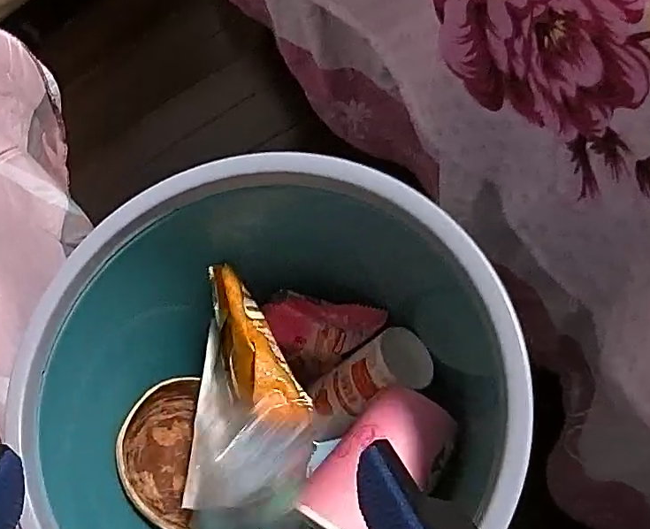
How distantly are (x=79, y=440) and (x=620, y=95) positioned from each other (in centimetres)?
29.7

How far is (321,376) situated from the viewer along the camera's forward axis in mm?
348

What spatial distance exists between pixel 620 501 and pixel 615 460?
0.061 meters

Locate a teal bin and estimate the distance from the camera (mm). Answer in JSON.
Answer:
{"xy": [112, 362], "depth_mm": 289}

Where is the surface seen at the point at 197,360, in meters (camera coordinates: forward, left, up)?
(0.363, 0.087, -0.066)

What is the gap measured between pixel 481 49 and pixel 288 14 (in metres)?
0.253

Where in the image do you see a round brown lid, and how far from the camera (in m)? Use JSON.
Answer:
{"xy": [160, 440], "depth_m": 0.311}

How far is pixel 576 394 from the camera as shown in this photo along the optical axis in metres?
0.365

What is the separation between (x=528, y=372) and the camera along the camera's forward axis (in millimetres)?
194

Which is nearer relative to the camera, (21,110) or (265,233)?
(265,233)

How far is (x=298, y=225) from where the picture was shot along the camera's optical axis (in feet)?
0.921

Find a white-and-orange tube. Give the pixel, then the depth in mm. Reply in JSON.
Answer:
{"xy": [367, 379], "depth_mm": 323}

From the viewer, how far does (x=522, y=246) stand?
12.17 inches

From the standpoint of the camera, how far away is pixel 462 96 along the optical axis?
0.262 metres

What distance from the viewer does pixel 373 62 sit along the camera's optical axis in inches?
15.52

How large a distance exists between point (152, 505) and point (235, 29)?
2.931 feet

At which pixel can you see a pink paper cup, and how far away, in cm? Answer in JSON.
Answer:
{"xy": [409, 425], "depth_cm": 27.1}

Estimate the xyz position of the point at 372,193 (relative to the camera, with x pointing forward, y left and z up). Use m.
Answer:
(0.236, -0.021, 0.031)

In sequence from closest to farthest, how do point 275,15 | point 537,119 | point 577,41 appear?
point 577,41, point 537,119, point 275,15

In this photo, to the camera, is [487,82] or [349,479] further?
[349,479]

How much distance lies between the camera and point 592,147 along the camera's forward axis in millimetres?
199

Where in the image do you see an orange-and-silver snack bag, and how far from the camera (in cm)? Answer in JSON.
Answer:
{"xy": [244, 362], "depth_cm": 29.1}

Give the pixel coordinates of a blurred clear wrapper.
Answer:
[254, 503]
